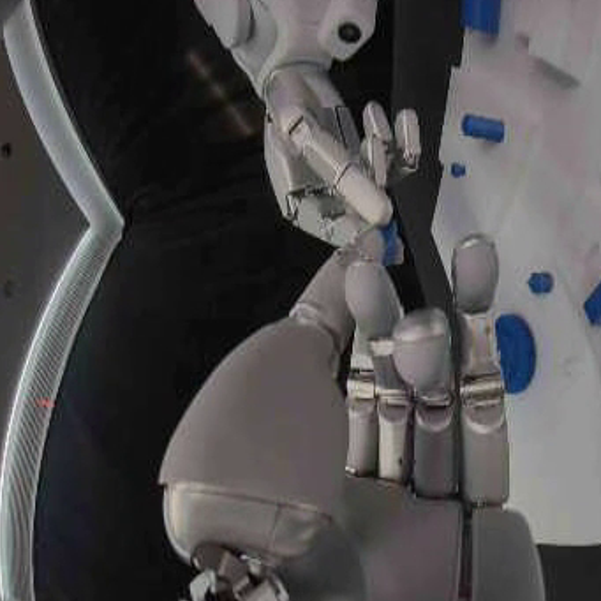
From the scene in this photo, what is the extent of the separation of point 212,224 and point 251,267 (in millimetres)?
329

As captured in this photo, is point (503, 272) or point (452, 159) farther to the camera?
point (452, 159)

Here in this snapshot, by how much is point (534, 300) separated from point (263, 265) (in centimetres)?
80.3

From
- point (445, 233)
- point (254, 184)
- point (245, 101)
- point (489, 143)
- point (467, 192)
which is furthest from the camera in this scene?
point (254, 184)

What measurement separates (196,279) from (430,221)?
2.735 feet

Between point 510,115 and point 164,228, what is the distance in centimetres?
134.8

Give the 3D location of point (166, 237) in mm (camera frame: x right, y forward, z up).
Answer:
(-673, 1096, 265)

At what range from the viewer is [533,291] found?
0.12 metres

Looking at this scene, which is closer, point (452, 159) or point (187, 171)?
point (452, 159)

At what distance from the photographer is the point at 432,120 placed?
32.6cm

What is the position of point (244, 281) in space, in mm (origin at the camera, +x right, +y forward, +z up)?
(-204, 850, 58)

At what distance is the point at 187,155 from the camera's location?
3.361 feet

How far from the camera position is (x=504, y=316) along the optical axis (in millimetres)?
162

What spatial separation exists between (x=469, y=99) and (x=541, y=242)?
152 millimetres

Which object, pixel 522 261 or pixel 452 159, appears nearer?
pixel 522 261

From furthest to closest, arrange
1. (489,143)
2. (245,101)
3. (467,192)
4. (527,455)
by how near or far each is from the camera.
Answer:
(245,101) → (467,192) → (489,143) → (527,455)

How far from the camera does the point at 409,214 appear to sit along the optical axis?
0.56m

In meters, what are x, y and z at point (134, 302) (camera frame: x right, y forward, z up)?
(-0.752, 0.947, 0.014)

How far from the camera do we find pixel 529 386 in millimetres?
136

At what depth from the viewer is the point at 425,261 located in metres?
0.47

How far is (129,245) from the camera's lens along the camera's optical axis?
117.1 cm

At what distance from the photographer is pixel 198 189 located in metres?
1.15

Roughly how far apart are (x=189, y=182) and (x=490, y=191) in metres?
1.27
